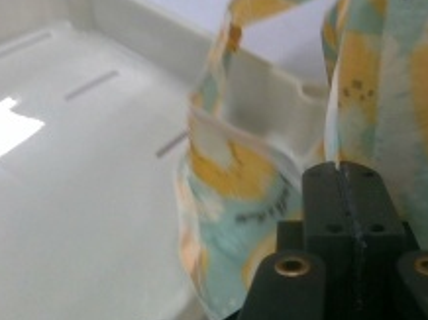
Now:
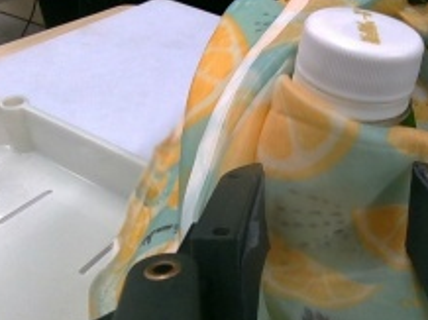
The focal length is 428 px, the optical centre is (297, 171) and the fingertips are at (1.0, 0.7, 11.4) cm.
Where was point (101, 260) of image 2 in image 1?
[177, 144]
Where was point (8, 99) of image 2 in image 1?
out of view
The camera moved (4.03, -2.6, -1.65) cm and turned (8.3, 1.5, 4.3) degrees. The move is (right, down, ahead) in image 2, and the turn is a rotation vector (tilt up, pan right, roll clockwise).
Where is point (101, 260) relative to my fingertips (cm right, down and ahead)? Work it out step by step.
Match in image 1: (177, 144)
Lens distortion: small
Corrected for the turn = (177, 144) rotated by (-8.3, -1.5, -4.3) degrees = (165, 216)
Disparity in x = 165 − 101 = 64 px
Pixels from centre = 165 − 297 = -132 px
Depth = (focal length × move right − pixels from centre × move ahead) ÷ disparity = (428 × 4.03 − (-132) × (-1.65)) ÷ 64 = (1724.84 − 217.8) ÷ 64 = 1507.04 ÷ 64 = 23.5 cm
Right of the camera = (x − centre x) × depth ÷ focal length = (101 − 297) × 23.5 ÷ 428 = -10.8 cm
Down from the camera = (y − centre y) × depth ÷ focal length = (260 − 171) × 23.5 ÷ 428 = 4.9 cm
Offset = (right, down, depth) − fingertips = (-10.8, 4.9, 23.5) − (1.0, 0.7, 11.4) = (-11.8, 4.2, 12.1) cm
Between the fingers? no
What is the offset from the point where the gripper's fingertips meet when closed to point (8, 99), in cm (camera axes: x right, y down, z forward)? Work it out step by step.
Match in image 1: out of view, so can't triangulate
Depth ≈ 27.5 cm
Right of the camera ≈ -18.7 cm
Down from the camera ≈ -4.7 cm
Offset = (right, down, depth) − fingertips = (-18.7, -4.7, 27.5) − (1.0, 0.7, 11.4) = (-19.7, -5.4, 16.1) cm
Between the fingers? no
